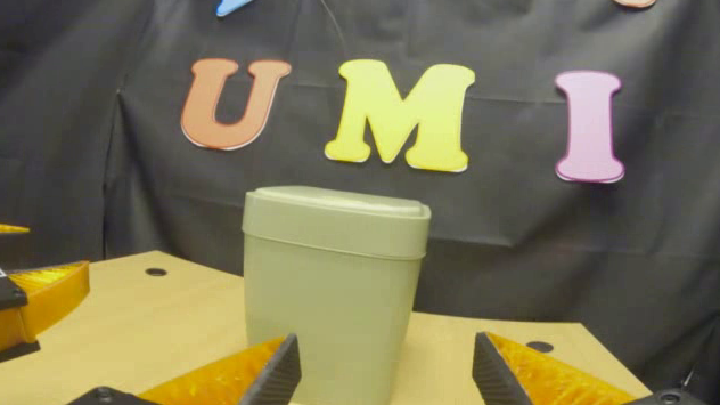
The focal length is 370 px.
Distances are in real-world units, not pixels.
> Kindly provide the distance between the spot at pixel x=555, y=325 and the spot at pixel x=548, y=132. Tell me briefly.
I get 50.3 centimeters.
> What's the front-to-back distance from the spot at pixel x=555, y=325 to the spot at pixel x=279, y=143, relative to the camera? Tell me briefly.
22.6 centimeters more distance.
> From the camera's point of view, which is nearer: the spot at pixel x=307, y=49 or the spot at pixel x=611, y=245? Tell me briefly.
The spot at pixel x=611, y=245 sits closer.
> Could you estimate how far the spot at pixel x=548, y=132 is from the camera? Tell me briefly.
About 73.6 centimeters.
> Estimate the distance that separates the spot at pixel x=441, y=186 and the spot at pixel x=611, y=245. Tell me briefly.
The distance is about 44.3 centimeters.
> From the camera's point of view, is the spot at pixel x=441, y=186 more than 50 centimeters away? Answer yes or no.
yes
